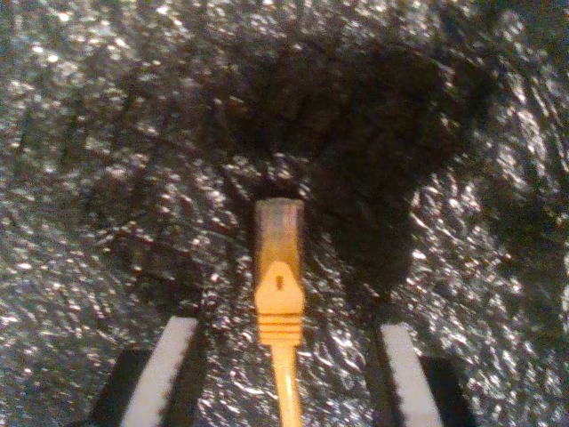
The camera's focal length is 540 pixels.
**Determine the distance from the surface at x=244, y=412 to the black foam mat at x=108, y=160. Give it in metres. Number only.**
0.084

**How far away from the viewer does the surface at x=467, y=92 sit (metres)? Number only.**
0.127

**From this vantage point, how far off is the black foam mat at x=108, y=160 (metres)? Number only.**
0.130

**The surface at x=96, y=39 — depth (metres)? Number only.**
0.120

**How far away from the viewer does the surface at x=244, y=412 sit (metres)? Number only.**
0.161

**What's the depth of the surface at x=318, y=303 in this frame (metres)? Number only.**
0.147

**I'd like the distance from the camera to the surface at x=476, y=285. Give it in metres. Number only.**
0.147

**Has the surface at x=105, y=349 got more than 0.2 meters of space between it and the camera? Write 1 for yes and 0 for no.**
0

